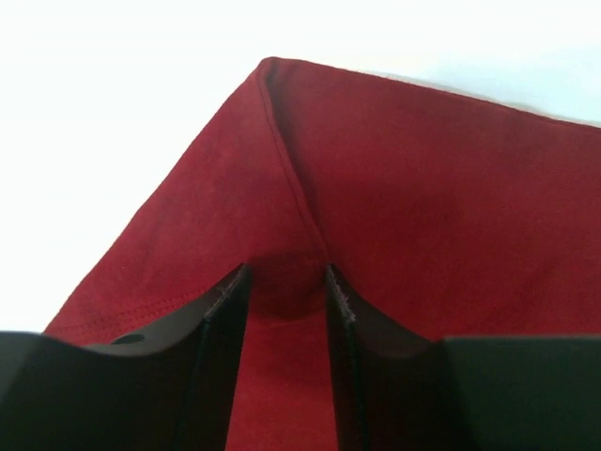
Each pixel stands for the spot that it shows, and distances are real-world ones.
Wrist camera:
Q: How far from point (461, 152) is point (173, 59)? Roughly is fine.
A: 0.12 m
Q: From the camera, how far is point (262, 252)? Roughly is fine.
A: 0.15 m
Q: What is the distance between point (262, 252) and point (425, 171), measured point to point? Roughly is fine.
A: 0.07 m
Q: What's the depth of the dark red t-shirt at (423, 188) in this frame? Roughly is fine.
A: 0.14 m
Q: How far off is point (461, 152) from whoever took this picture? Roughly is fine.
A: 0.14 m
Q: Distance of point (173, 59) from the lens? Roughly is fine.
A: 0.14 m
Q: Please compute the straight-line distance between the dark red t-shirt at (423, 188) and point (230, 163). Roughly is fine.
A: 0.08 m
